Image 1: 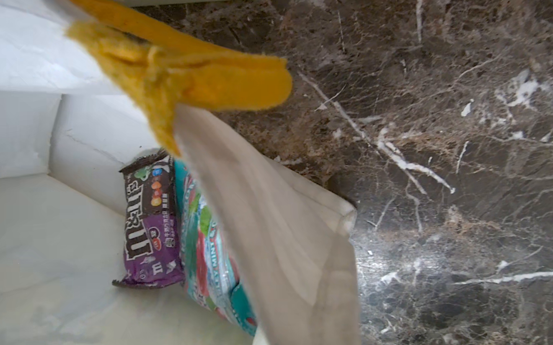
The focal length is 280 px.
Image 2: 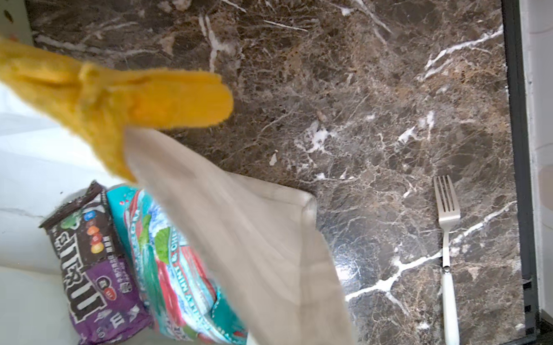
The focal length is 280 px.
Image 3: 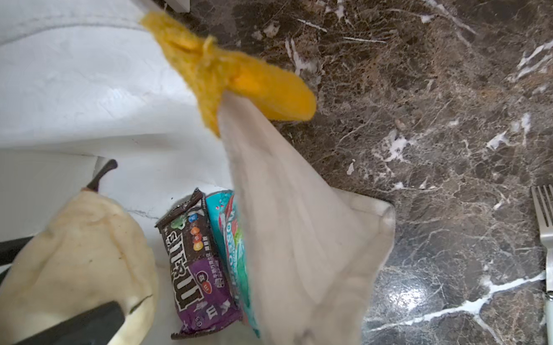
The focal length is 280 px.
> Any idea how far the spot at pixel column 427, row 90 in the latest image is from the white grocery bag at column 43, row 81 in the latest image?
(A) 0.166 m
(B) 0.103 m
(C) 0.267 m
C
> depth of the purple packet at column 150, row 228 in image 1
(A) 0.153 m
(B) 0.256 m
B
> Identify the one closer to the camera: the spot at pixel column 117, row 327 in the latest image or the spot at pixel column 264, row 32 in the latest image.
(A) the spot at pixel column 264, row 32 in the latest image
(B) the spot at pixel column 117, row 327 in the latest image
B
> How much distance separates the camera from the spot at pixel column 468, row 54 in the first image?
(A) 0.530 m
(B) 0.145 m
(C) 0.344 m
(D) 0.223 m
D
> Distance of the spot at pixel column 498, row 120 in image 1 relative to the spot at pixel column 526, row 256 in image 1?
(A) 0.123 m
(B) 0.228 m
A
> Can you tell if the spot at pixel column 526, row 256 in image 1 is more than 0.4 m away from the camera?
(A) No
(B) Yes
A
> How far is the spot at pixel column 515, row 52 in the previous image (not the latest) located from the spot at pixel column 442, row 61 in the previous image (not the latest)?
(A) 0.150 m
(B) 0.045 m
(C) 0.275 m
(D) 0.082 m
D
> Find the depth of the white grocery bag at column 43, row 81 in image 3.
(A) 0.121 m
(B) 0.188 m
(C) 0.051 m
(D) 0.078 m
A
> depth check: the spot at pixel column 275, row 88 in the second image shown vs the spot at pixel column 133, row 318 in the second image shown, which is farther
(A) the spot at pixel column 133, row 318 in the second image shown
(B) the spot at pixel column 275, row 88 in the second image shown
B
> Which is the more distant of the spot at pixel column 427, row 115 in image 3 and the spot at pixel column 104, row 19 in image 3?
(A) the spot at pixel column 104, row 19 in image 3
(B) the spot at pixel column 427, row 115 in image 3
B
